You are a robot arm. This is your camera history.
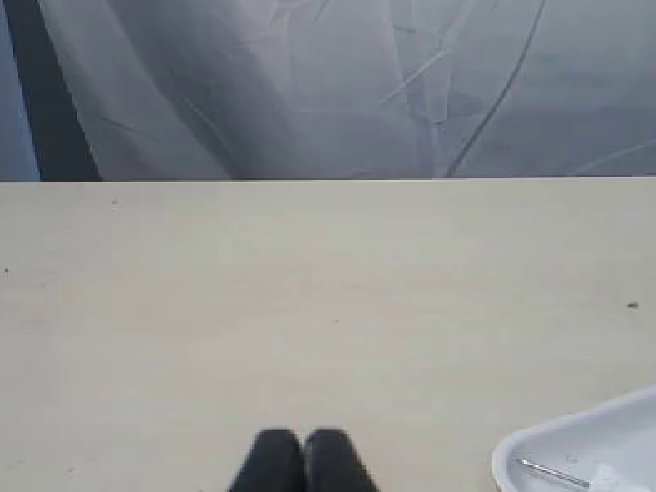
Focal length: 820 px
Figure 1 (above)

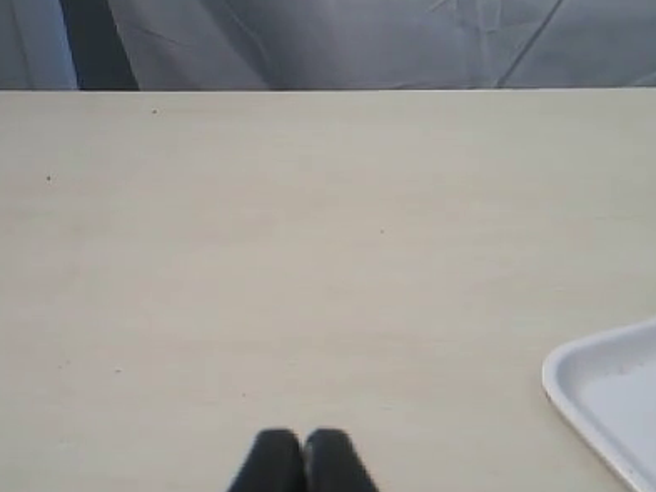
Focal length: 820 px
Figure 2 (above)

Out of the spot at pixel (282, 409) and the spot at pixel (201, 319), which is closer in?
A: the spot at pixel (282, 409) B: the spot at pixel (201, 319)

A

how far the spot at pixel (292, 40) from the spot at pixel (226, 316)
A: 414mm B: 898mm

A

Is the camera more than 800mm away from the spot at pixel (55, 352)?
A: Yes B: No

B

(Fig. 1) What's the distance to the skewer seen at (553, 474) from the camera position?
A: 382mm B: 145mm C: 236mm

A

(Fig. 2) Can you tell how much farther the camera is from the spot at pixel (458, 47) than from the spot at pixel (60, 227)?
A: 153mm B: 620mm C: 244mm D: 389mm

C

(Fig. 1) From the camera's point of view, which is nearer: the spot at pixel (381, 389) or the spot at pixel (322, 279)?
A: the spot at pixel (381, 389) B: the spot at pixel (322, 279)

A

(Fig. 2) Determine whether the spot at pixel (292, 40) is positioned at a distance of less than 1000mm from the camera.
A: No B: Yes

B

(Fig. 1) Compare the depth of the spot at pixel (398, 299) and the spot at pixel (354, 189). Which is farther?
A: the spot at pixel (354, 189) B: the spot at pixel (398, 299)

A

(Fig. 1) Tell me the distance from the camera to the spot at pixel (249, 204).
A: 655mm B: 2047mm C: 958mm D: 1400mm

A

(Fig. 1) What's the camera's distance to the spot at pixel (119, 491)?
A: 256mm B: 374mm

B

